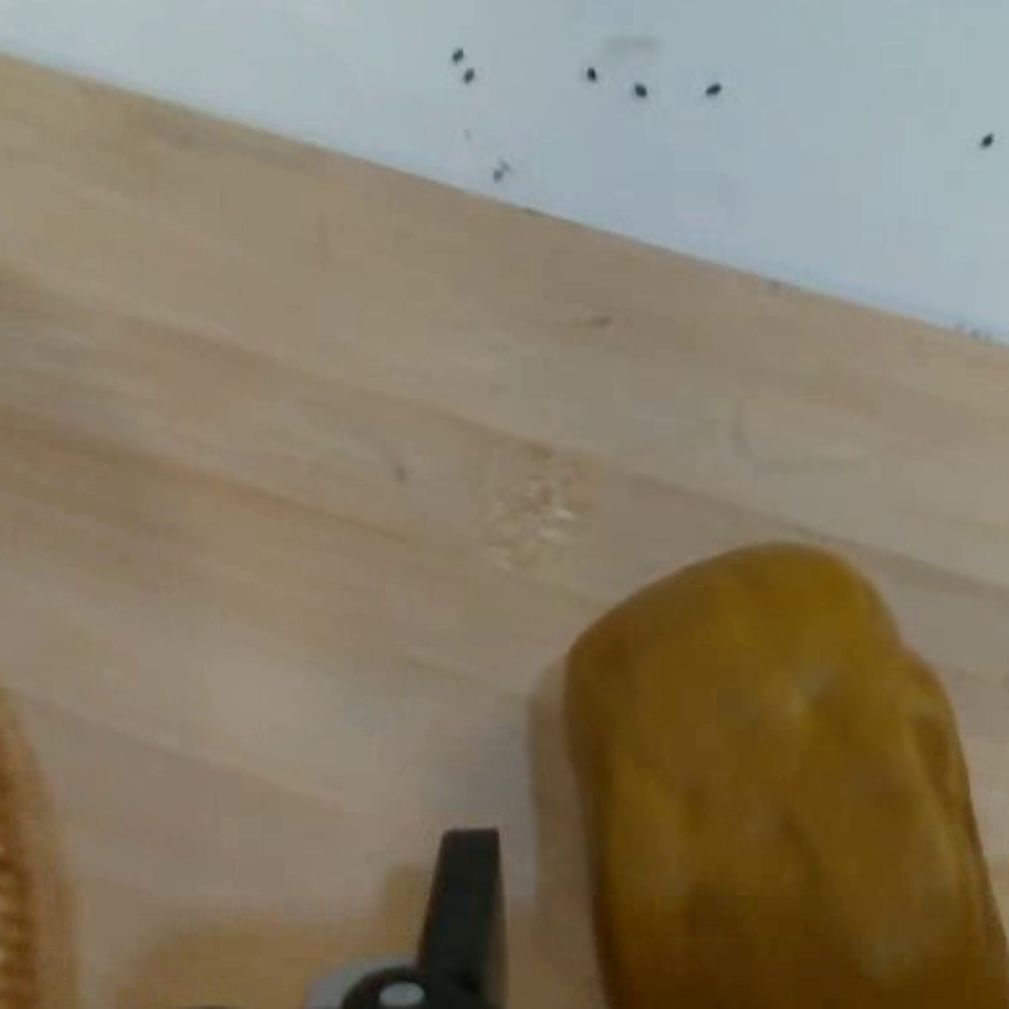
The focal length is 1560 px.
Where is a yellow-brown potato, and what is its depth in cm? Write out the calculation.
Position in the image: (798, 826)
Opposite edges: (590, 901), (972, 806)
Size in pixels = sqrt((972 - 590)**2 + (901 - 806)**2) = 394 px
Real size ~ 5.2 cm
Depth = focal length * real size / size in pixels = 1560 * 5.2 / 394 = 20.6 cm
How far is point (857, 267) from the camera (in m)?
0.31
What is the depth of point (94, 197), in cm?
29.7
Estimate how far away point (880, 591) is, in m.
0.27
